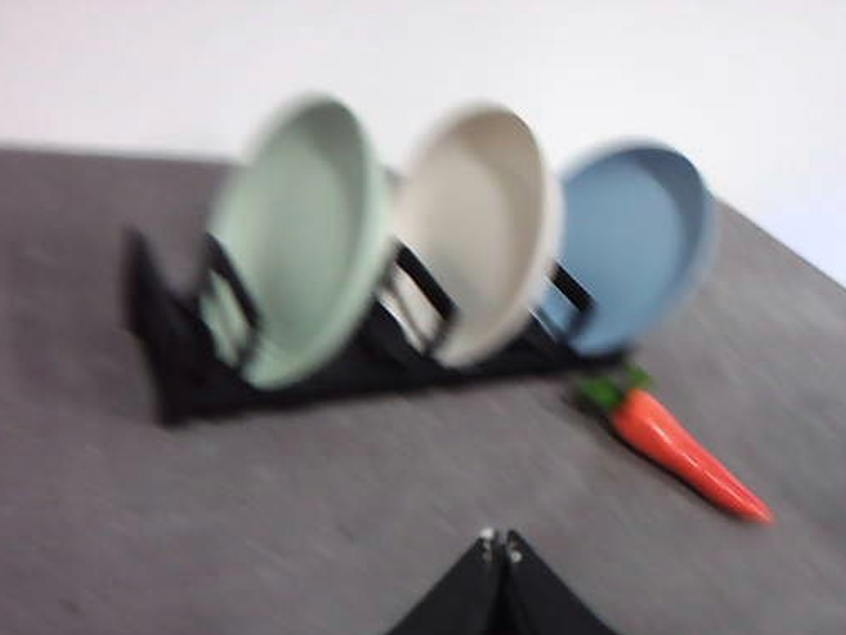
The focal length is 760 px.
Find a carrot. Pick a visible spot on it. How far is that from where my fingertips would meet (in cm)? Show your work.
Where the fingertips would meet: pixel (499, 556), depth ~ 13.3 cm
Carrot: pixel (642, 423), depth ~ 60.2 cm
Ahead = object depth - fingertip depth = 60.2 - 13.3 = 46.9 cm
Right of the fingertips ~ 11.3 cm
Down from the fingertips ~ -1.1 cm
Straight-line distance = sqrt(ahead**2 + right**2 + down**2) = sqrt(46.9**2 + 11.3**2 + (-1.1)**2) = 48.3 cm
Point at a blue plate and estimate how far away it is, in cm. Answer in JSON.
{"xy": [639, 238], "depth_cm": 66.3}
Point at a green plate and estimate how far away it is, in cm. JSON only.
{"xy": [299, 221], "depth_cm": 54.1}
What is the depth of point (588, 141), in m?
1.037
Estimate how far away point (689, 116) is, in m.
1.082
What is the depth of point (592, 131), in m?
1.028
